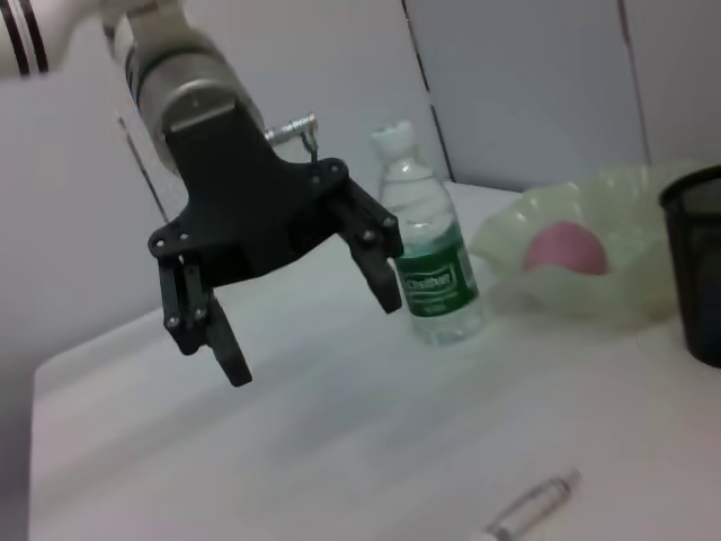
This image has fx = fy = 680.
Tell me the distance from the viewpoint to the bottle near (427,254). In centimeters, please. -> About 51.9 cm
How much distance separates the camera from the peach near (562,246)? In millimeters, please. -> About 550 mm
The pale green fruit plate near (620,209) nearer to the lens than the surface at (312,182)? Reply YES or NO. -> NO
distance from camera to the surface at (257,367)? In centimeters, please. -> About 63.0 cm
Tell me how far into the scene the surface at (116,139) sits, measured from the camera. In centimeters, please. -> About 82.8 cm
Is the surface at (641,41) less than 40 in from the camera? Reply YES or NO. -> YES
